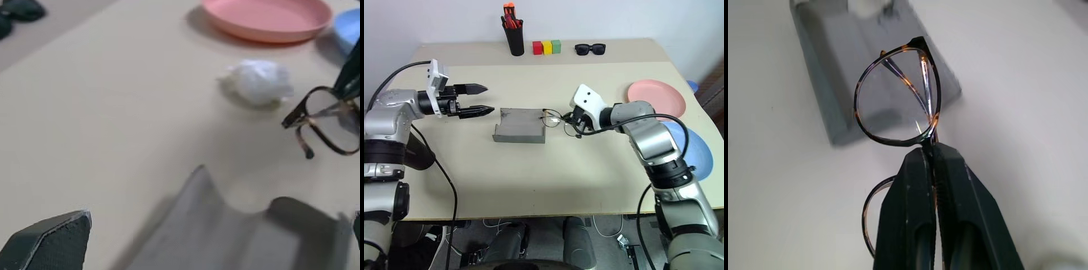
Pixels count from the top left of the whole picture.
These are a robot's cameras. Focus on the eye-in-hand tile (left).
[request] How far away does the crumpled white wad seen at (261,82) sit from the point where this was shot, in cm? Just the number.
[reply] 37.2
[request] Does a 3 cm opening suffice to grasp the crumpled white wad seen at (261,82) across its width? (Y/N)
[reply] N
